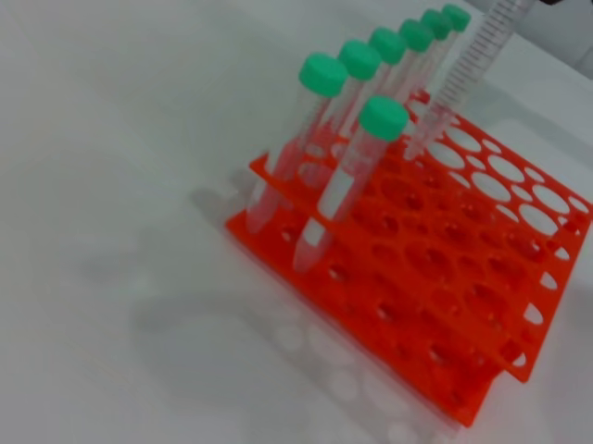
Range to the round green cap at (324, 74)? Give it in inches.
Around 9.6 inches
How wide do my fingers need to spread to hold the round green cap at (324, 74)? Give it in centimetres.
Around 2.0 centimetres
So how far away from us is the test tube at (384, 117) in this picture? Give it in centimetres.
Around 23.6 centimetres
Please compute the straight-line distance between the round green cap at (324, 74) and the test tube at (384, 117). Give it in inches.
Around 1.3 inches
